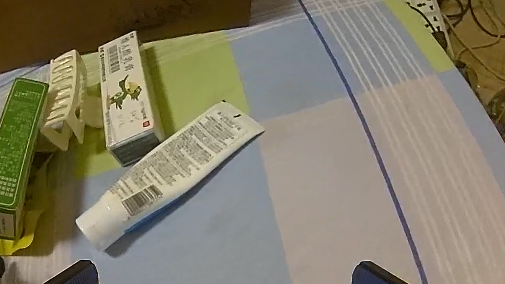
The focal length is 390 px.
From where the picture was taken, the green box near 3,183 is about 230 mm away.
The overall length of the tube works out to 140 mm.
The tube lies at roughly 273 mm from the camera.
